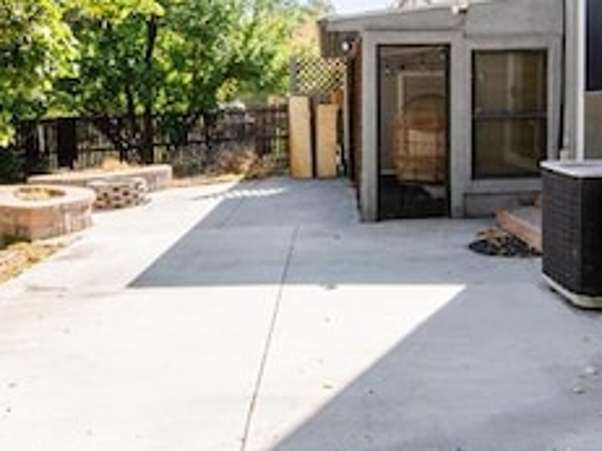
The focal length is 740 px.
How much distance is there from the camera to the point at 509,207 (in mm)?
8968

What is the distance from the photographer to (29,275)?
22.6 feet

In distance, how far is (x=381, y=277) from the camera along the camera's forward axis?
6.34 metres

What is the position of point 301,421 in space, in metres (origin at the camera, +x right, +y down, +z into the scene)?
(-0.01, 0.89, 3.63)

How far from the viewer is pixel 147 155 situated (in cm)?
1579

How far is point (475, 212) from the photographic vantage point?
9.06 meters

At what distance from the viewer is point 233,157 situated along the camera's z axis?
1595cm

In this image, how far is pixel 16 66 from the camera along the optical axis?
14.5 ft

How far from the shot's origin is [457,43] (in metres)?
8.56

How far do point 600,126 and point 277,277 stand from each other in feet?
12.4

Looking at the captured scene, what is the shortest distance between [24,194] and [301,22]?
20779 mm

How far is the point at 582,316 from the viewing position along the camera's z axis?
5.12 m

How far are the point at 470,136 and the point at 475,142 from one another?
0.12 meters

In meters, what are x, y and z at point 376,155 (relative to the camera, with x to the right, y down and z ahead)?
(0.91, -0.91, 9.08)

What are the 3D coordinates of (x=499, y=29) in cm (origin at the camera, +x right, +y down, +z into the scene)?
(230, -231, 849)
